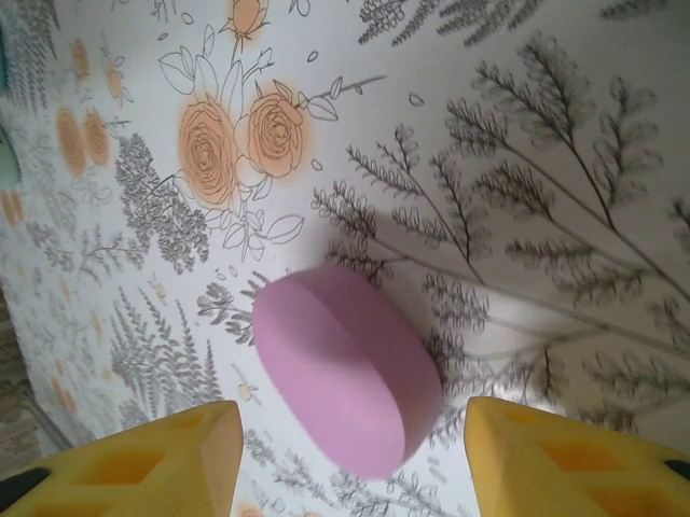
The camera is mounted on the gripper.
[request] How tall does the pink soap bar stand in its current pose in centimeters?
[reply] ~2.6 centimeters.
